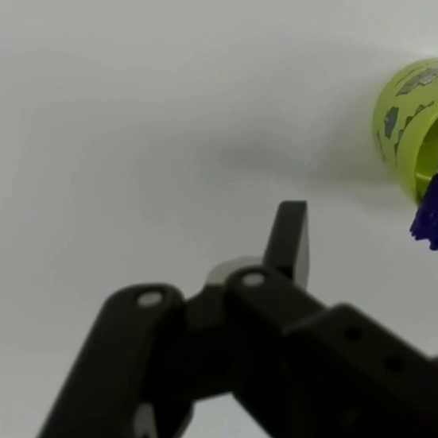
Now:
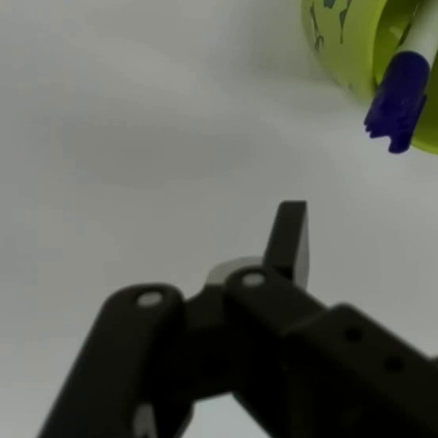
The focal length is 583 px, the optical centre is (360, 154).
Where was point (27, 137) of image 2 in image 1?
[178, 233]
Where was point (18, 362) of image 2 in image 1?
hidden
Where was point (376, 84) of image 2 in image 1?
[420, 196]
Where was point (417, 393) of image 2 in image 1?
on the gripper
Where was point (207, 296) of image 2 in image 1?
on the gripper
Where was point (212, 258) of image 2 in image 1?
hidden
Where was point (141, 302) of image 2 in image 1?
on the gripper
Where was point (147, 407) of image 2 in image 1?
on the gripper
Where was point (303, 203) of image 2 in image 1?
on the gripper
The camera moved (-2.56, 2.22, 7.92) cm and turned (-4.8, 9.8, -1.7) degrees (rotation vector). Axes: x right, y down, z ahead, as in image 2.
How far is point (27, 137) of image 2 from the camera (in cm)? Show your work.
Match in image 1: (178, 233)
Lens distortion: small
Without the rotation = (178, 233) rotated by (4.8, -9.8, 1.7) degrees = (61, 180)
Parallax in y = 180 - 137 = 43 px
Pixels from centre = 180 - 154 = 26 px
Depth = (focal length · move down - pixels from centre · move ahead) / parallax = (583 · 2.22 - 26 · 7.92) / 43 = (1294.26 - 205.92) / 43 = 1088.34 / 43 = 25.3 cm
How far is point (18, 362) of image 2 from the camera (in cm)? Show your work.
Match in image 1: hidden, so can't triangulate
Estimated depth ≈ 29.2 cm
